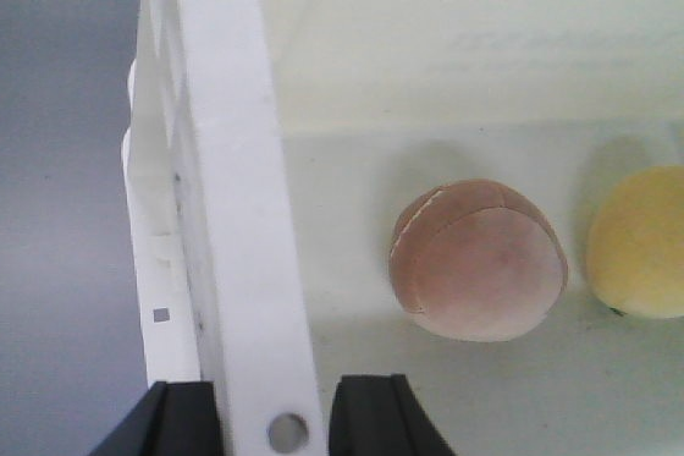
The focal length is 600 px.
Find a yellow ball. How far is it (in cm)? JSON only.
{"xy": [636, 235], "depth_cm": 34.1}
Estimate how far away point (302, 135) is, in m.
0.342
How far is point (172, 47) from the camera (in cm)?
10.7
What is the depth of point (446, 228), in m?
0.303
